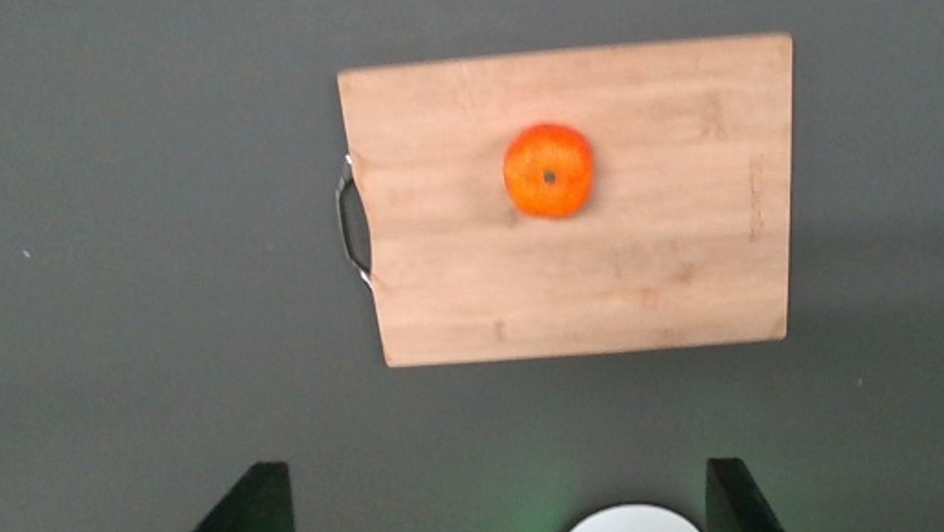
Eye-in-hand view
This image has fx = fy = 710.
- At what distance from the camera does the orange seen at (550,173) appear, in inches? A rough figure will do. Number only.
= 19
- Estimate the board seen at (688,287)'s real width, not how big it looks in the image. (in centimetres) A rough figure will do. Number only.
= 33
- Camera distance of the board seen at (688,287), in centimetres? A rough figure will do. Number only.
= 56
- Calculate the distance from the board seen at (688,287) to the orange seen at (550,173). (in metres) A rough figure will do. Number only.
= 0.16
